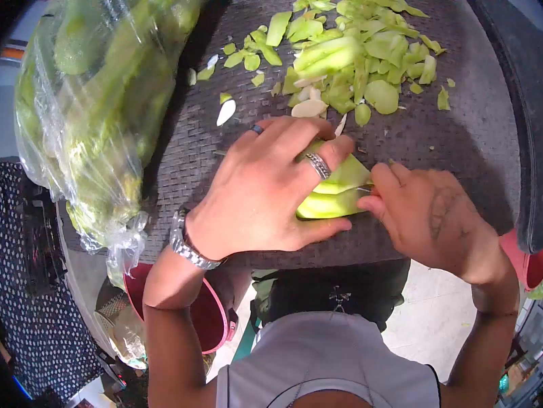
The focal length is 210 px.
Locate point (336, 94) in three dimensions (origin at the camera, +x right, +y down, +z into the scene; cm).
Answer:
(7.7, -13.4, 22.2)

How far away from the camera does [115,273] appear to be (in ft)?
3.21

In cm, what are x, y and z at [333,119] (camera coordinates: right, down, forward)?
(7.8, -10.9, 24.5)

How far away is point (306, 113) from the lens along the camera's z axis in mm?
245

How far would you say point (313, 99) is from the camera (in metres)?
0.24

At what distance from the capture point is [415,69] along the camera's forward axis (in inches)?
7.58

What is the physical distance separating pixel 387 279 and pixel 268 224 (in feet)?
1.41

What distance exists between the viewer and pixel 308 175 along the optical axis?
147 mm

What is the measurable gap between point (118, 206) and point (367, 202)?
12.73 inches

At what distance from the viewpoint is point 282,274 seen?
471mm

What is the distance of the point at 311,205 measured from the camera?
0.18m

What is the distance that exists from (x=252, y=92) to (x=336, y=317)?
16.26 inches

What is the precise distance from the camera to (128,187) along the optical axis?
24.0 cm

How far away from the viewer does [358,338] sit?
275 mm

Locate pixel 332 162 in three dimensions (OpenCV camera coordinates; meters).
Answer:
(0.044, -0.030, 0.145)
